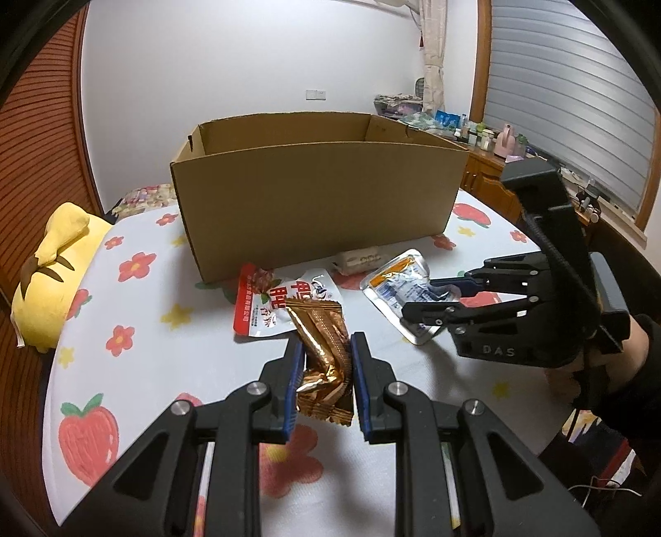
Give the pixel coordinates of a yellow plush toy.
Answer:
[53,268]

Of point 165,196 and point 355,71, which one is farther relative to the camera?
point 355,71

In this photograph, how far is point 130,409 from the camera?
0.406 feet

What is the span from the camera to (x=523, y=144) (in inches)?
43.12

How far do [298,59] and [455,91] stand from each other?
1.286 meters

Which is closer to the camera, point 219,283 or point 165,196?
point 219,283

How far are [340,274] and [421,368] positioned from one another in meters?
0.119

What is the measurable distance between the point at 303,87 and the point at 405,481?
2207mm

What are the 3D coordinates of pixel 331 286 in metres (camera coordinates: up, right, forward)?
(-0.011, 0.002, 0.219)

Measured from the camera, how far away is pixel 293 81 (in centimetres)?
155.5

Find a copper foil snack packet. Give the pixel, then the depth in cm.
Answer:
(324, 355), 10.9 cm

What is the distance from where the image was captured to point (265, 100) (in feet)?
5.199

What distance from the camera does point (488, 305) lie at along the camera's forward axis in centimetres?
14.3

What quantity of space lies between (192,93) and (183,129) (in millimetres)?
288

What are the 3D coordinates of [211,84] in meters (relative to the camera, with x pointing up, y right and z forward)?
(1.403, -0.867, 1.329)

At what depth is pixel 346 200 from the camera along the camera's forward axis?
0.224 meters

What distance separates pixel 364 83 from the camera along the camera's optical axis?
1729 mm

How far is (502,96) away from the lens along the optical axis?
1172 millimetres

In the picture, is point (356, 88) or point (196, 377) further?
point (356, 88)

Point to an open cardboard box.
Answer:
(314, 202)
